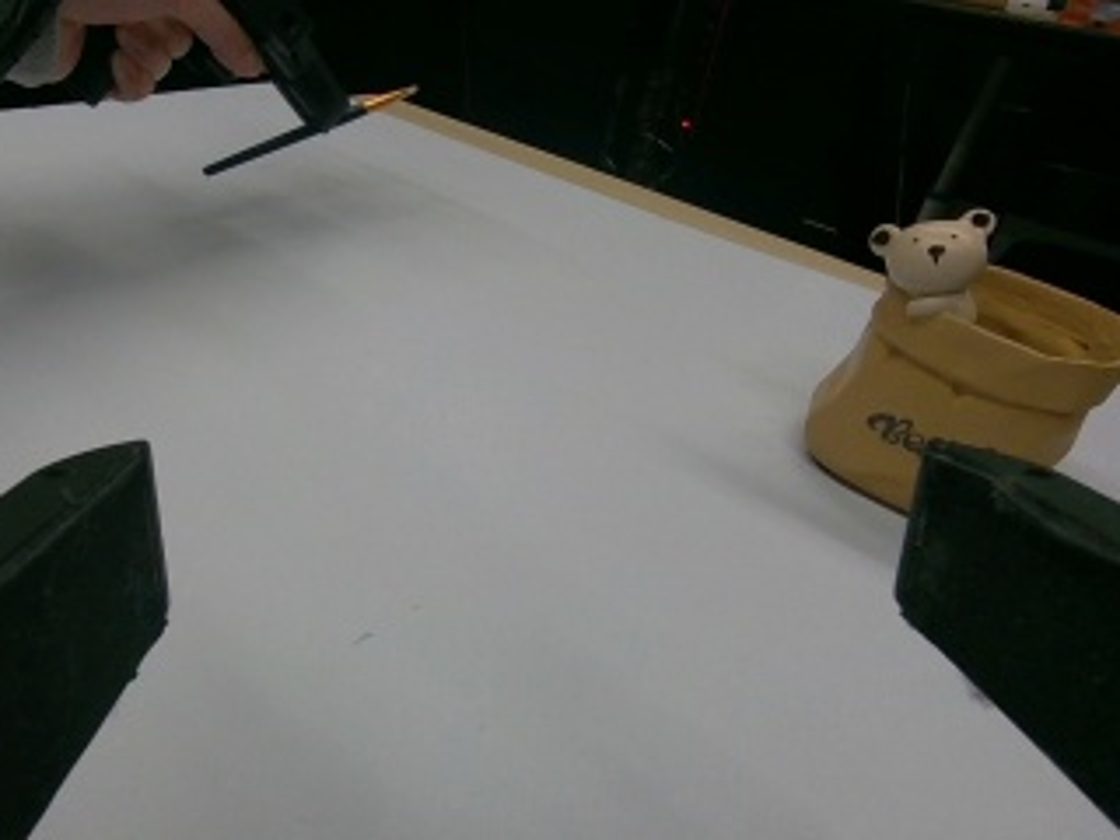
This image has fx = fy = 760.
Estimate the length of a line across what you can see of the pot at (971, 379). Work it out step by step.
True span ≈ 9.9 cm
Opposite edges: (853, 488), (1021, 278)
Apparent span = √((1021 − 853)² + (488 − 278)²) = 269 px
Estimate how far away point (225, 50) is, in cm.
36.3
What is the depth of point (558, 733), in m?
0.20
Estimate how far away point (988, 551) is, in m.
0.08
